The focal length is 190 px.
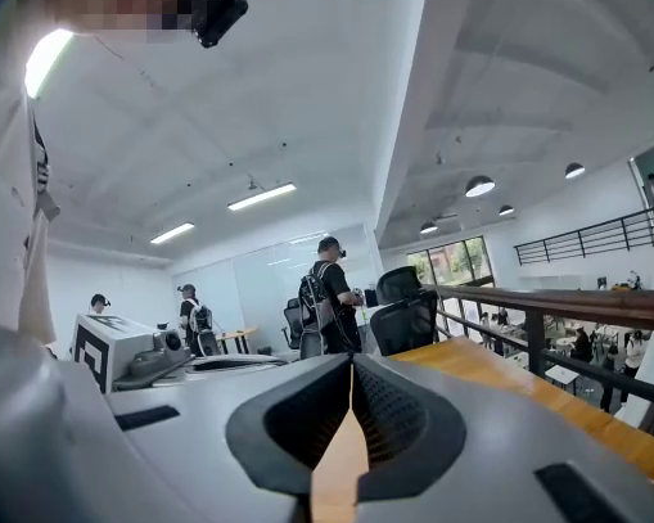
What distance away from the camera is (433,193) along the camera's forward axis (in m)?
5.32

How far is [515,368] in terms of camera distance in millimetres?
422

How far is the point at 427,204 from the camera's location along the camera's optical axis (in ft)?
18.64

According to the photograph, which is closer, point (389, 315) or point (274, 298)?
point (389, 315)

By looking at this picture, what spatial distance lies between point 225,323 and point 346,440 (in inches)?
179.85

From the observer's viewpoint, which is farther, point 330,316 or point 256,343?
point 256,343

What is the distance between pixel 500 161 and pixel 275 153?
5.65 meters

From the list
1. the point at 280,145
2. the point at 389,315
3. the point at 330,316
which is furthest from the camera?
the point at 280,145

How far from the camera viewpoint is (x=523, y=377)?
0.36 m

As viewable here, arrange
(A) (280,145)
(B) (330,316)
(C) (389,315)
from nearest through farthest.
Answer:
(C) (389,315), (B) (330,316), (A) (280,145)

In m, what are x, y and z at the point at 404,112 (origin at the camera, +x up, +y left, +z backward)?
(0.956, -0.455, -0.989)

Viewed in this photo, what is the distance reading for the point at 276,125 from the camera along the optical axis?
8.593ft

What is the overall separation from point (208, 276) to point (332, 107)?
437.3 cm

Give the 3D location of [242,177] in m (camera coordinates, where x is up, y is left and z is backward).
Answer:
(1.646, 1.718, -3.638)

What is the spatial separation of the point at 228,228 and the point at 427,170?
500.5 cm

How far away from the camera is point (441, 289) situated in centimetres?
123.1

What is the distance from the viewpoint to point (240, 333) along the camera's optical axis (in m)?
3.38

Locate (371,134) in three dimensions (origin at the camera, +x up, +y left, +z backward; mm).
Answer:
(1493, -482, -1987)

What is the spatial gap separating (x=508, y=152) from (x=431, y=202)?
275.6 cm

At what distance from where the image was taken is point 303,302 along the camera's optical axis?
1.78 m

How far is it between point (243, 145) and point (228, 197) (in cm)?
149.3

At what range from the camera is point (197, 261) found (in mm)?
4511

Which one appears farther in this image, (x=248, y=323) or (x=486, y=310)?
(x=486, y=310)
